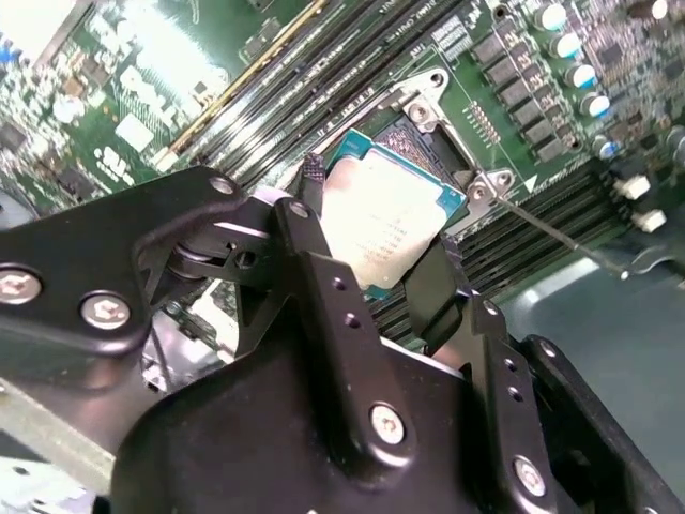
Estimate depth: the spot at pixel (240, 366). Somewhere near 68 millimeters.
Estimate depth: the cpu at (398, 205). Somewhere near 142 millimeters.
Estimate depth: the spot at pixel (659, 186). Somewhere near 194 millimeters.
Estimate depth: the spot at pixel (228, 412). Somewhere near 59 millimeters.
Estimate depth: the spot at pixel (113, 109). Somewhere near 183 millimeters.
Estimate depth: the spot at pixel (316, 496). Somewhere near 55 millimeters.
Where along the depth axis is the spot at pixel (50, 106), counting from the camera? About 183 millimeters.
Would the spot at pixel (535, 194) be more than 86 millimeters from the camera in this shot? Yes.
